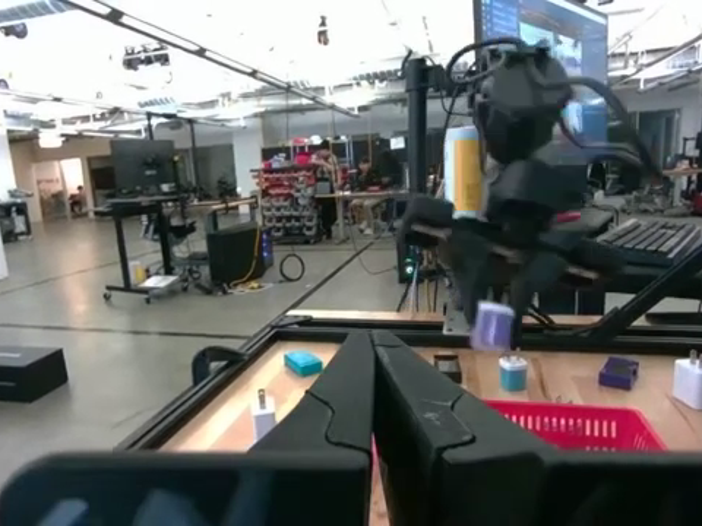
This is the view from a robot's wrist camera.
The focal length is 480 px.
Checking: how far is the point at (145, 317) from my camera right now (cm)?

The point at (145, 317) sits about 364 cm away.

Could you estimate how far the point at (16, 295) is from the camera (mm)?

Somewhere near 4452 mm.

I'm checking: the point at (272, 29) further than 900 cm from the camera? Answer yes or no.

no

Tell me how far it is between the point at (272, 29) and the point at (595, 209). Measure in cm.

It's about 452 cm.

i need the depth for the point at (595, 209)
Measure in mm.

Looks like 1199 mm.

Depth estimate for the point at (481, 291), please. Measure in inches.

The camera is 16 in from the point at (481, 291).

